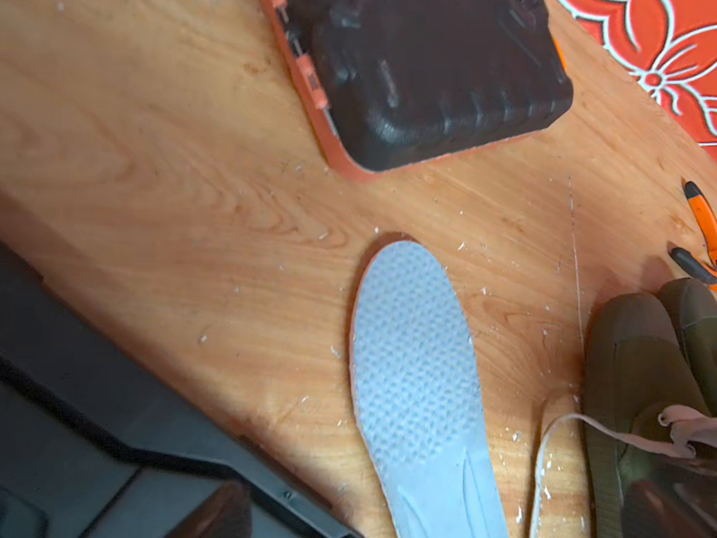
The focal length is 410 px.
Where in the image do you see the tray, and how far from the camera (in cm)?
[30, 422], 14.9 cm

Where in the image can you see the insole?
(424, 422)

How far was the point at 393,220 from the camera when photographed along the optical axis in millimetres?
254

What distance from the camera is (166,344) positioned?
0.624ft

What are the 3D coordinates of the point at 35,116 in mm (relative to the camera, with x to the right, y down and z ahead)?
(-124, -56, 189)

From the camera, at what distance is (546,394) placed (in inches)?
10.98

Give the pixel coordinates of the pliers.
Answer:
(705, 216)

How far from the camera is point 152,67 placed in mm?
212

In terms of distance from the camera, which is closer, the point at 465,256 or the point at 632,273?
the point at 465,256

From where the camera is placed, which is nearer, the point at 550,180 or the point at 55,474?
the point at 55,474

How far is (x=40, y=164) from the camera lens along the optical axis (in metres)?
0.186

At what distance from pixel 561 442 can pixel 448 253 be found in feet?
0.503

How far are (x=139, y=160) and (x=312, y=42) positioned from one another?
0.092 m

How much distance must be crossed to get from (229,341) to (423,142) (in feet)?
0.427

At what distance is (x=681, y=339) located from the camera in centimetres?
32.3

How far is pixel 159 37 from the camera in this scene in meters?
0.216

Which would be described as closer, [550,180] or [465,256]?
[465,256]

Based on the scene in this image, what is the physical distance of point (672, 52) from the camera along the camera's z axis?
17.32 inches

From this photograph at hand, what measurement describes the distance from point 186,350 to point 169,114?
0.103 m

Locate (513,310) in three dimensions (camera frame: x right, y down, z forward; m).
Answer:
(0.113, 0.028, 0.281)
